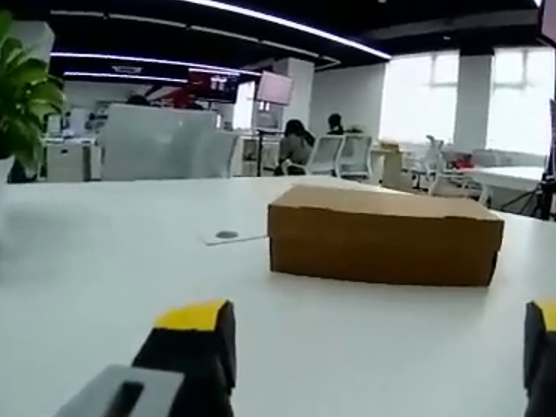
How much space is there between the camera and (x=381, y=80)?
5.31m

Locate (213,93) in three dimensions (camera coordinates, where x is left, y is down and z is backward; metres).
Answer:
(0.790, -1.250, -3.391)

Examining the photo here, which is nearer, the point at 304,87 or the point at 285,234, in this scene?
the point at 285,234

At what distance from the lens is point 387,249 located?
0.37m

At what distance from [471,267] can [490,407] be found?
0.717ft

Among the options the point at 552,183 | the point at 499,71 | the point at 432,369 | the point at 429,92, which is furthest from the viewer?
the point at 429,92

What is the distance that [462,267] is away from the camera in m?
0.34

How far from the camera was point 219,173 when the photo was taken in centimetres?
120.5

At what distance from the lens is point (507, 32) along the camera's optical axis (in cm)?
334.4

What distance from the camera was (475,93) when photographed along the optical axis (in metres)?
4.08

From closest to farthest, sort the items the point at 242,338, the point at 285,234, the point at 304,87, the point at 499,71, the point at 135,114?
the point at 242,338
the point at 285,234
the point at 135,114
the point at 499,71
the point at 304,87

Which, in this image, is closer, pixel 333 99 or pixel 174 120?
pixel 174 120

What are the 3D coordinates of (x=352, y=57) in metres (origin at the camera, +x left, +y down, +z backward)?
(-1.360, -2.955, -5.566)

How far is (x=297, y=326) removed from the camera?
30.1 centimetres

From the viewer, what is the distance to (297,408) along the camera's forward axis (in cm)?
19.6

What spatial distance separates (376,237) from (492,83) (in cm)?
512.5

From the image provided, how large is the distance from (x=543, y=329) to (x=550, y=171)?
38.04 inches

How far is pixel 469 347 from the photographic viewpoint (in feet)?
0.78

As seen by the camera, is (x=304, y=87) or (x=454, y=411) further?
(x=304, y=87)

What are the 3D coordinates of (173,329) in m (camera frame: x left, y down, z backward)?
(0.037, 0.039, -0.095)

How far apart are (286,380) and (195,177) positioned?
1013mm

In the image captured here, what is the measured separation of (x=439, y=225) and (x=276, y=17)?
4540mm

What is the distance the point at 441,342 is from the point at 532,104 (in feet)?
16.48
